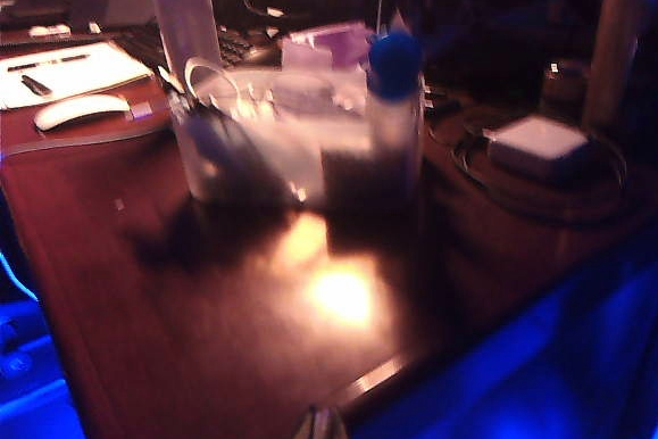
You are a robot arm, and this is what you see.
Would you say the blue cap is wider than 2 inches? Return a boolean.
=> false
Distance of the blue cap from the lens, in inches? Roughly is fine. Reply in plain English.
=> About 14 inches.
